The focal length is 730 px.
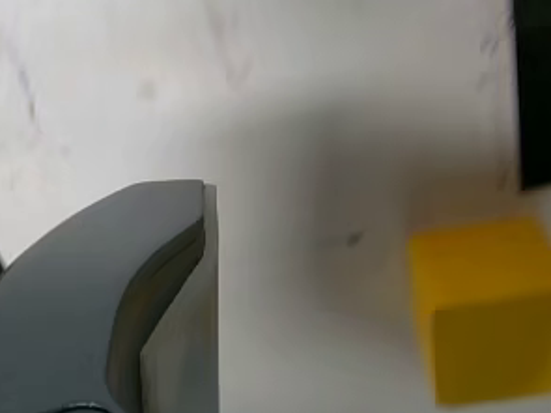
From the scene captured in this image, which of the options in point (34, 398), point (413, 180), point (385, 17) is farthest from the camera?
point (413, 180)

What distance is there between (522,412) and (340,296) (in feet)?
0.29

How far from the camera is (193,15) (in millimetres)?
206

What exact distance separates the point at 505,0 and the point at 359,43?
39 millimetres

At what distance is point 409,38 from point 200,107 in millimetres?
61

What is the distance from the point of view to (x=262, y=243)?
241mm

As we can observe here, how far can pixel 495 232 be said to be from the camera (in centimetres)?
23.4

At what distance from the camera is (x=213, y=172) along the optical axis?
228 mm

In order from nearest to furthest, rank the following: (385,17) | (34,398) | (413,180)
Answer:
(34,398)
(385,17)
(413,180)

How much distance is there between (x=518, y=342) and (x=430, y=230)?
45 mm

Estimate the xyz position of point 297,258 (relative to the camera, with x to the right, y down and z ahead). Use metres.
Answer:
(0.007, 0.018, 0.245)

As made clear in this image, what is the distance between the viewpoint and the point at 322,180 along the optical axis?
0.759 ft

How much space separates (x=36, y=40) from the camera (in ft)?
0.68

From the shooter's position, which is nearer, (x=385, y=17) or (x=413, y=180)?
(x=385, y=17)

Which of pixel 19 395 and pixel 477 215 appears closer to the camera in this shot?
pixel 19 395

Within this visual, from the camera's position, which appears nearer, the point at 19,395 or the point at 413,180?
the point at 19,395

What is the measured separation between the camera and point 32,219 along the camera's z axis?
234 mm

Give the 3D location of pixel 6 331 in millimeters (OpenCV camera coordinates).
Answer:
(-32, 15, 84)

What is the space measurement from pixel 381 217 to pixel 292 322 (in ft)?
0.16

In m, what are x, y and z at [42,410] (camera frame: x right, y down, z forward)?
(-0.024, 0.021, 0.072)

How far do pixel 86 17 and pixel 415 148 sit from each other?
10.3 cm

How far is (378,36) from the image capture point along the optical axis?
0.21m

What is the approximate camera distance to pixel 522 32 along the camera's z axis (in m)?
0.21
